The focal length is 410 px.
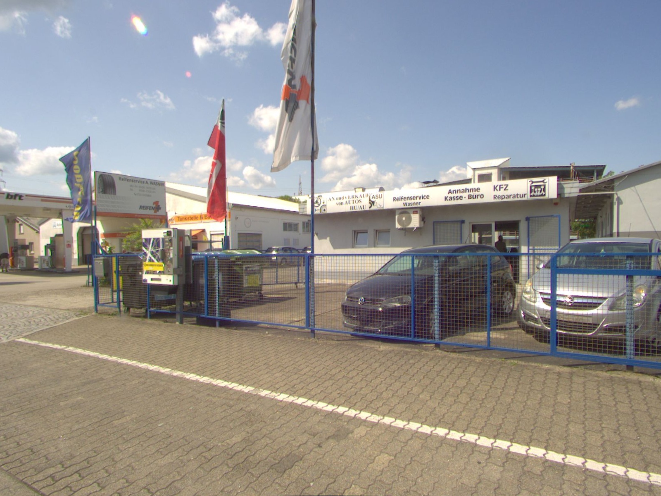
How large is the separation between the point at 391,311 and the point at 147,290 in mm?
5671

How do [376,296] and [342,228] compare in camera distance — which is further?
[342,228]

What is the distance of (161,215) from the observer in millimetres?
10953

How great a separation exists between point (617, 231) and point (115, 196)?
101ft

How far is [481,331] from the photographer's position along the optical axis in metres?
6.75

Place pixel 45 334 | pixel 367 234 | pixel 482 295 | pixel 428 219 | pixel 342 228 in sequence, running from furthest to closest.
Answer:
pixel 367 234
pixel 342 228
pixel 428 219
pixel 45 334
pixel 482 295

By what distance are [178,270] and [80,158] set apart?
42.8 ft

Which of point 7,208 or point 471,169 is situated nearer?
point 7,208

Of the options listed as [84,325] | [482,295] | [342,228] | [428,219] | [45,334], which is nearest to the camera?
[482,295]

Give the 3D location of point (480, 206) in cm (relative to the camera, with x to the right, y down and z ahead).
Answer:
(512, -136, 1396)

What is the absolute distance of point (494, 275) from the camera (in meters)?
4.96

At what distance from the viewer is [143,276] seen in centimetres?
816

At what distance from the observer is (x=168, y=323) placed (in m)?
7.95

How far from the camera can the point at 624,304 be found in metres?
5.10

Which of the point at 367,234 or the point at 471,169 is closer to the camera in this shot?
the point at 367,234

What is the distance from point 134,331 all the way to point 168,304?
2598mm

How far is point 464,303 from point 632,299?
168 cm

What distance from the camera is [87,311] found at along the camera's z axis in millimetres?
9537

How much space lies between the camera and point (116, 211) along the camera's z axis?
32.2 ft

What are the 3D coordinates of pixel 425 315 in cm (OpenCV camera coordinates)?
(142, 97, 608)

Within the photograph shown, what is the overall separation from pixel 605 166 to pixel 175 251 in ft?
246

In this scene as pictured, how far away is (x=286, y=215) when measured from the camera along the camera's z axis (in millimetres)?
35788

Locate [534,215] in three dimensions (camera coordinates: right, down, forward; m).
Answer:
(6.55, -0.99, 13.12)
